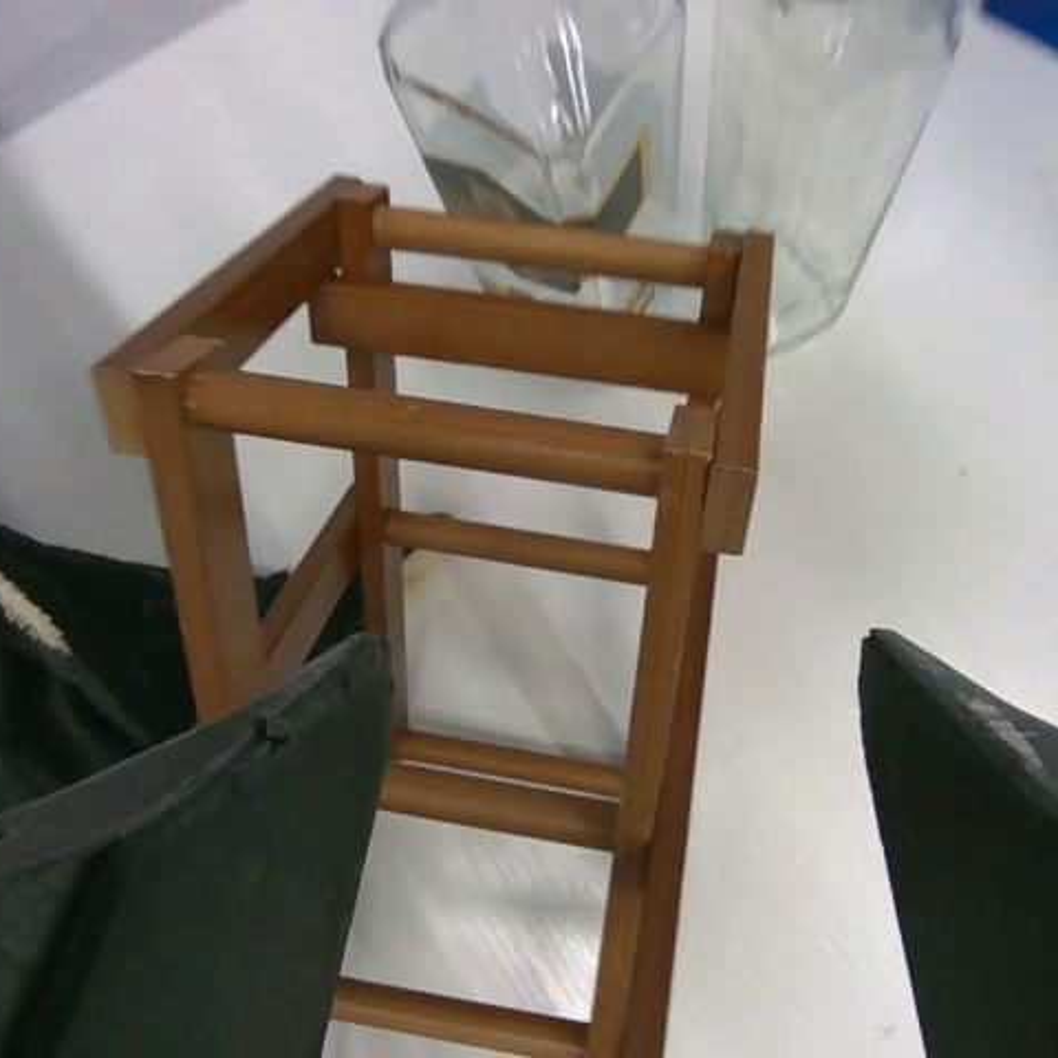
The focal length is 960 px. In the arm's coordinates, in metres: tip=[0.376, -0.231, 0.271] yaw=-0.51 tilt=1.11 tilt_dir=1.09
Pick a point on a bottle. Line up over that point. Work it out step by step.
Bottle: pixel (538, 82)
Going straight down, the gripper lands at: (635, 677)
Offset right in the picture ≈ -0.024 m
Offset up in the picture ≈ 0.145 m
Picture right, in the arm's axes = (cos(yaw), sin(yaw)) = (cos(-0.51), sin(-0.51)) = (0.873, -0.488)
Picture up, in the arm's axes = (-sin(yaw), cos(yaw)) = (0.488, 0.873)
Move = offset right * picture right + offset up * picture up = -0.024 * (0.873, -0.488) + 0.145 * (0.488, 0.873) = (0.050, 0.138) m
Goal = tip + move = (0.376, -0.231) + (0.050, 0.138) = (0.426, -0.093) m
Length of the move = sqrt(0.050^2 + 0.138^2) = 0.147 m
Lined up to begin with (within 0.02 m)? 0.147 >= 0.02, so no
